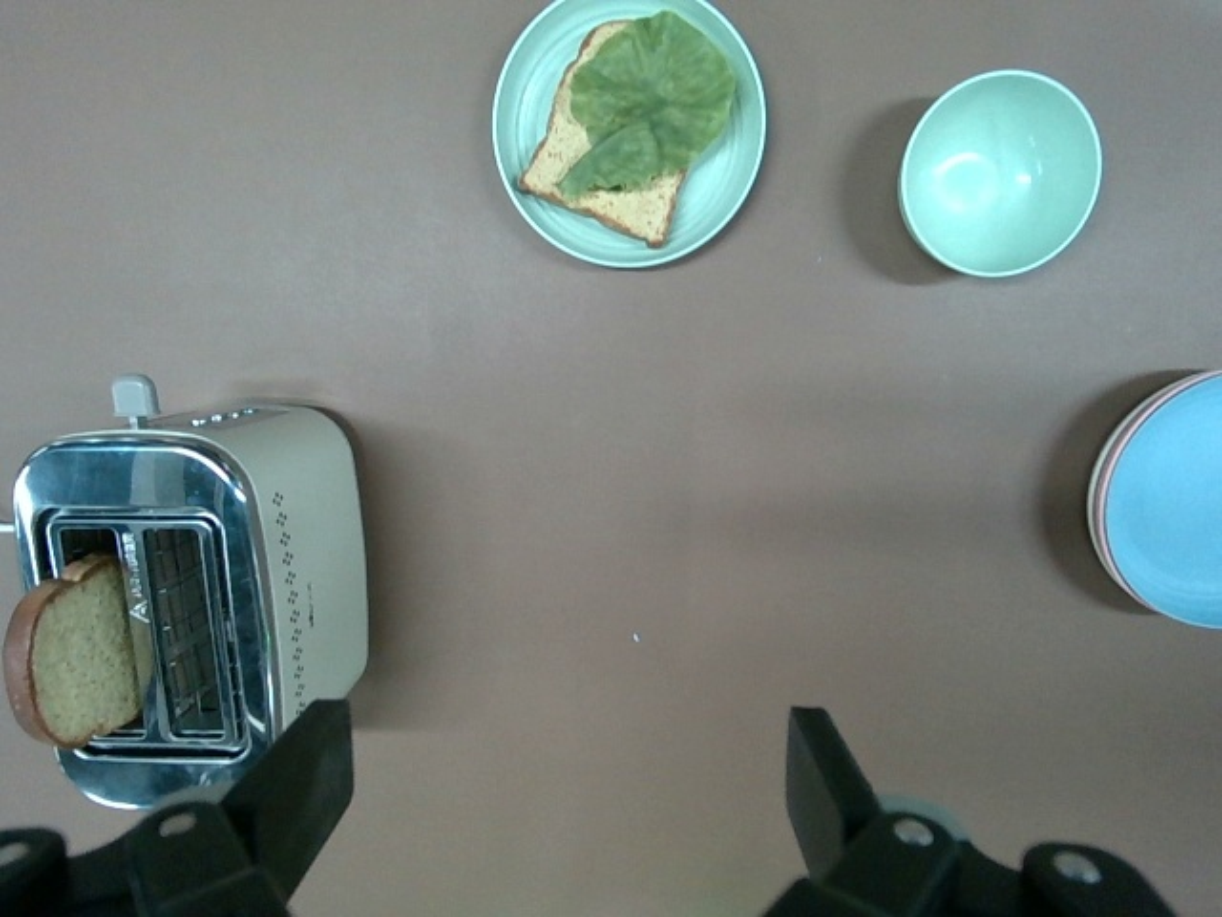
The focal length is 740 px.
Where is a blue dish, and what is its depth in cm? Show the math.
Pixel: (1175, 509)
Endpoints: (1154, 394), (1154, 610)
Size in pixels = 610 - 394 = 216 px
Actual size ≈ 16.8 cm
Depth = focal length * actual size / size in pixels = 740 * 16.8 / 216 = 57.6 cm
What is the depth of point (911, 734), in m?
0.638
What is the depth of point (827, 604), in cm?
61.9
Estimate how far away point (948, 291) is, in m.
0.568
